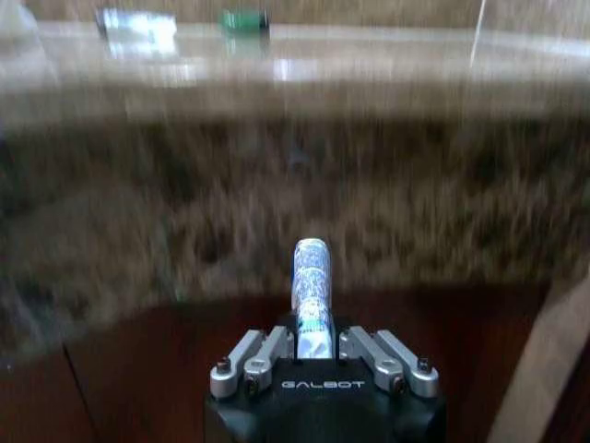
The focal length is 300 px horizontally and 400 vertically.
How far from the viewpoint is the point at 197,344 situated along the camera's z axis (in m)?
0.473

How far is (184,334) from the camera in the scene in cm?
46.5

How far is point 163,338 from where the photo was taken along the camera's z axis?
1.505ft

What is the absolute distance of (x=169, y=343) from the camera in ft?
1.518

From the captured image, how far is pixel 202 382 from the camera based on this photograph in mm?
487

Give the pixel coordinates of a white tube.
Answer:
(311, 287)

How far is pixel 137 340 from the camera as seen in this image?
0.454 m

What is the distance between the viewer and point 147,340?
456 millimetres
